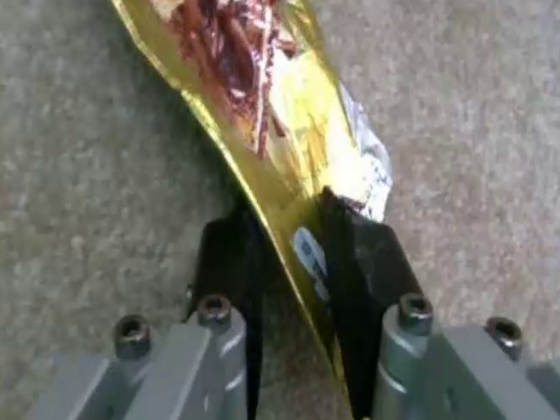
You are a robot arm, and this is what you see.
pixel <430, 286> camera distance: 14.6 cm.
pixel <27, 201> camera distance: 9.7 cm.
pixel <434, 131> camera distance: 15.6 cm.
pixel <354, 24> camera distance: 14.6 cm.
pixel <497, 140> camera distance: 17.0 cm.
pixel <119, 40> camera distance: 11.4 cm.
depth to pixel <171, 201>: 11.4 cm.
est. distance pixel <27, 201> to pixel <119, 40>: 4.1 cm.
